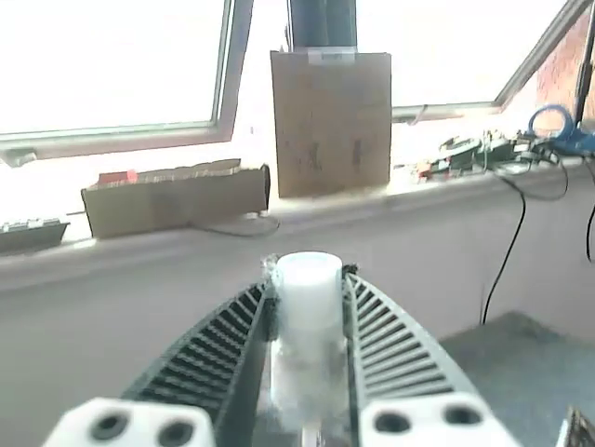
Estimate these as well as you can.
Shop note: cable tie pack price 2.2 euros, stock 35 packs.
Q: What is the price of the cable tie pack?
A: The cable tie pack costs 2.2 euros.
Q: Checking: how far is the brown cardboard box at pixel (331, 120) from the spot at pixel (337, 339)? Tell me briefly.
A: Approximately 499 millimetres.
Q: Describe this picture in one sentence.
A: Two ribbed gripper fingers hold a white cylindrical object in front of a bright window ledge with cardboard items and a pile of cables and parts on it.
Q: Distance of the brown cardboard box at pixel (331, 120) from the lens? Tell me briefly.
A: 594 millimetres, roughly.
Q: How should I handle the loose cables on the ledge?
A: Untangle them gently and avoid yanking, so nothing attached gets pulled off the ledge.
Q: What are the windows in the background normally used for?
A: They let in daylight and can be opened for fresh air.
